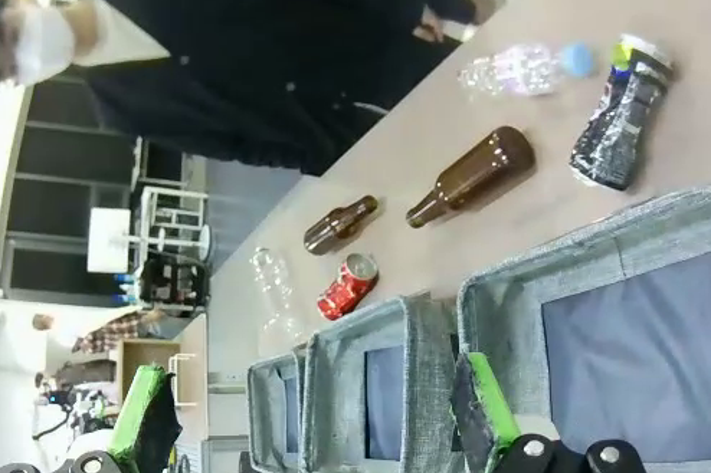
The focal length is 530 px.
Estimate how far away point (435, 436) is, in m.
0.502
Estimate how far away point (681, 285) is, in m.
0.333
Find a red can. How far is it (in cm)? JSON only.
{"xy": [359, 272], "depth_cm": 78.5}
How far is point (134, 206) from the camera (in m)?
5.475
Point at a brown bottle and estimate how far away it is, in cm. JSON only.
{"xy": [490, 167], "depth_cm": 51.0}
